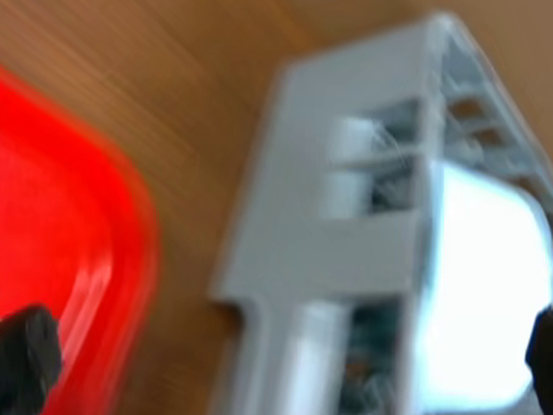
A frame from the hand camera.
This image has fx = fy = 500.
Input: Is the red tray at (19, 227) to your left, gripper-wise?
Output: yep
Input: What forward advance puts the fingertips level with the red tray? Give it in inches.
Output: Around 3.0 in to go.
